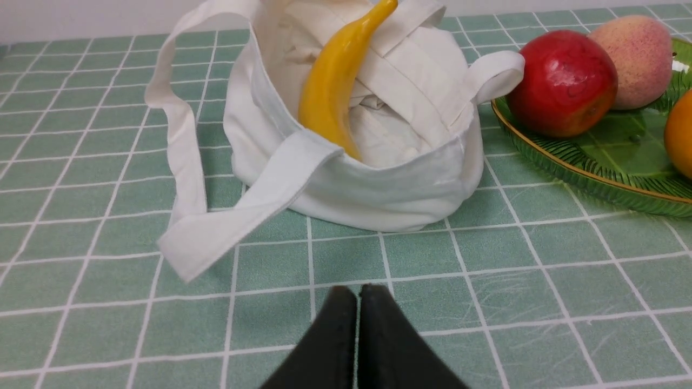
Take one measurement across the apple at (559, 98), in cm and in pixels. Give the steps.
Physical size ≈ 7.7 cm
Edge pixels: (549, 136), (579, 33)
Size in pixels = √((579 - 549)² + (136 - 33)²) = 107 px
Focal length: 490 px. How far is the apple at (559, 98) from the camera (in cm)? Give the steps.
Distance = focal length · physical size / size in pixels = 490 · 7.7 / 107 = 35.3 cm
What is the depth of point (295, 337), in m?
0.271
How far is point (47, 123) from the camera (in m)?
0.436
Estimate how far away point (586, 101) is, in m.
0.349
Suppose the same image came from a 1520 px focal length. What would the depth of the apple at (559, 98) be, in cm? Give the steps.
Distance = focal length · physical size / size in pixels = 1520 · 7.7 / 107 = 109.4 cm
